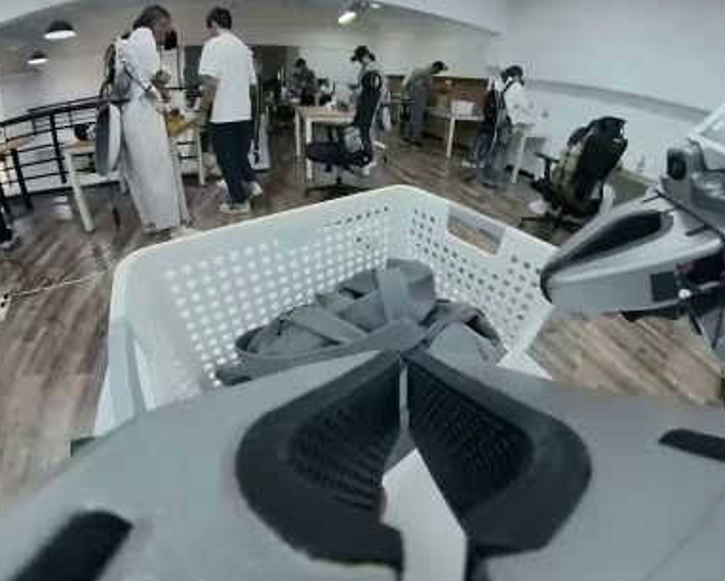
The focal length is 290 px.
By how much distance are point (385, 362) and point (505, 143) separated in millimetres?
3919

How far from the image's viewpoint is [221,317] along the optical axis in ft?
1.065

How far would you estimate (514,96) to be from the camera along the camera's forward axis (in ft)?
8.944

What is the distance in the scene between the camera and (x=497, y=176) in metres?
3.311

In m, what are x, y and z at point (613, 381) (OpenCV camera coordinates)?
(1.247, 0.554, 1.184)

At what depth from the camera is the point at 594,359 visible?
1.303 metres

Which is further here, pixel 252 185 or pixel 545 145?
pixel 545 145

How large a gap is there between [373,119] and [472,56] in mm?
3427

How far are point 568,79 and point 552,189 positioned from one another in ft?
7.045

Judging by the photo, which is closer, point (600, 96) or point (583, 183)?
point (583, 183)

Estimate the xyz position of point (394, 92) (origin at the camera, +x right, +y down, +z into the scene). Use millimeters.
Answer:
(509, -3441, 4190)

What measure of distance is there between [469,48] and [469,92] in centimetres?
87.3

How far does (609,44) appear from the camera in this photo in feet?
5.765

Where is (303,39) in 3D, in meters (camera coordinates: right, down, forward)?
(-1.040, -3.725, 3.271)

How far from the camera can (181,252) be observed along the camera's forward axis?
0.850ft

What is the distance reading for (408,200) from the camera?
38.5cm

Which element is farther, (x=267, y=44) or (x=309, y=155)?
(x=267, y=44)

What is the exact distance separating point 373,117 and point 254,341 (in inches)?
95.34

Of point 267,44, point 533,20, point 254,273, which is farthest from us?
point 267,44

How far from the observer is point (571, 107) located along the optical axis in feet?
8.631

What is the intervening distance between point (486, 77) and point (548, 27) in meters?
1.509

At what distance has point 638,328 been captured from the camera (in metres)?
1.406

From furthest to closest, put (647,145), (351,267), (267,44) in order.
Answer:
(267,44) → (647,145) → (351,267)
